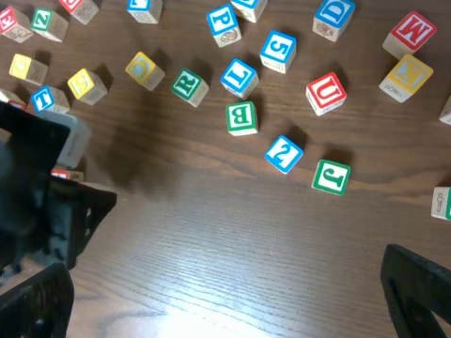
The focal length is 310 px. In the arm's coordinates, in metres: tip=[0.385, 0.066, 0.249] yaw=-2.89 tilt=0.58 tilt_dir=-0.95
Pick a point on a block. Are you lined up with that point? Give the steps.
Block: pixel (401, 84)
Where the gripper would land: (270, 223)
Gap right in the picture: about 0.129 m
Gap up in the picture: about 0.138 m
Picture right, in the arm's axes = (cos(yaw), sin(yaw)) = (cos(-2.89), sin(-2.89)) = (-0.969, -0.249)
Picture up, in the arm's axes = (-sin(yaw), cos(yaw)) = (0.249, -0.969)
Move = gap right * picture right + gap up * picture up = 0.129 * (-0.969, -0.249) + 0.138 * (0.249, -0.969) = (-0.091, -0.166) m
Target = tip + move = (0.385, 0.066) + (-0.091, -0.166) = (0.294, -0.100) m
Distance to move = sqrt((-0.091)^2 + (-0.166)^2) = 0.189 m
Lined up (within 0.02 m)? 0.189 >= 0.02, so no
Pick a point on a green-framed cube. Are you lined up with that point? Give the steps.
Green-framed cube: pixel (333, 174)
Where the gripper would land: (270, 223)
Gap right in the picture: about 0.064 m
Gap up in the picture: about 0.053 m
Picture right, in the arm's axes = (cos(yaw), sin(yaw)) = (cos(-2.89), sin(-2.89)) = (-0.969, -0.249)
Picture up, in the arm's axes = (-sin(yaw), cos(yaw)) = (0.249, -0.969)
Move = gap right * picture right + gap up * picture up = 0.064 * (-0.969, -0.249) + 0.053 * (0.249, -0.969) = (-0.049, -0.067) m
Target = tip + move = (0.385, 0.066) + (-0.049, -0.067) = (0.336, -0.001) m
Distance to move = sqrt((-0.049)^2 + (-0.067)^2) = 0.083 m
Lined up (within 0.02 m)? 0.083 >= 0.02, so no
